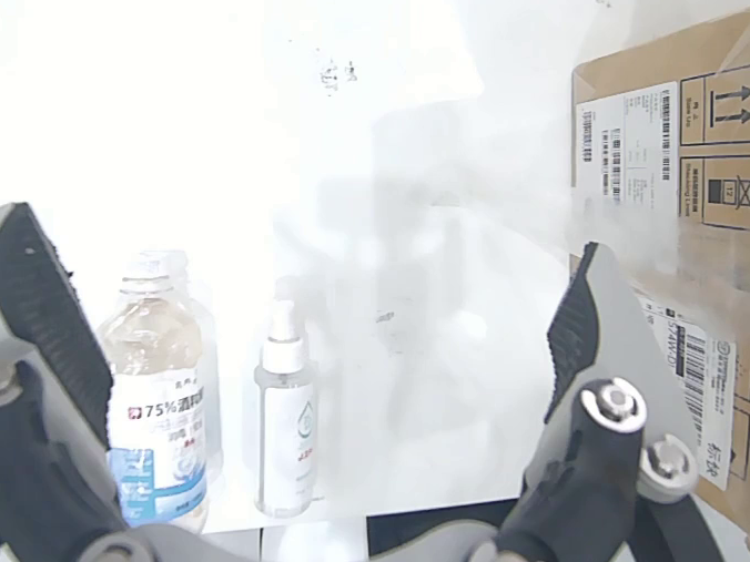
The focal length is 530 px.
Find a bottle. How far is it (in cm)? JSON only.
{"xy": [287, 418], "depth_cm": 33.2}
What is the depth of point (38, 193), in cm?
34.1
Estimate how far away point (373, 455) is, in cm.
37.8
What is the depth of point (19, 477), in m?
0.07
